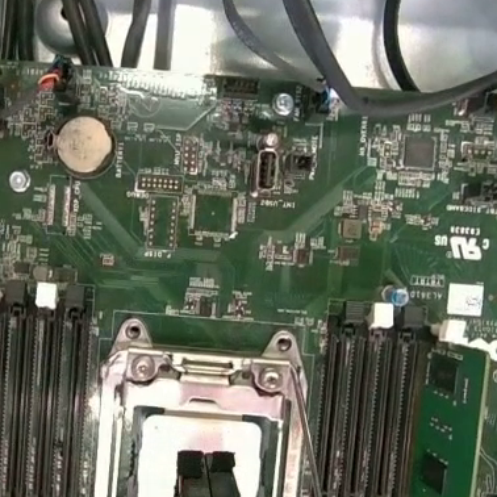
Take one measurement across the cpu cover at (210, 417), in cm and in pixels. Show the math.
Physical span ~ 7.7 cm
Edges: (99, 414), (307, 420)
Apparent span = sqrt((307 - 99)**2 + (420 - 414)**2) = 208 px
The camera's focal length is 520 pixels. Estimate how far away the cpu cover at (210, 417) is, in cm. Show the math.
Distance = focal length * physical span / apparent span = 520 * 7.7 / 208 = 19.2 cm
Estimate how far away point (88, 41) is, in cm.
20.0
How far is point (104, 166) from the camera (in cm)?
18.9
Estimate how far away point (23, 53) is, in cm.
20.4
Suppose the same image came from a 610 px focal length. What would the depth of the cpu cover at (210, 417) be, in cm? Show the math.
Distance = focal length * physical span / apparent span = 610 * 7.7 / 208 = 22.6 cm
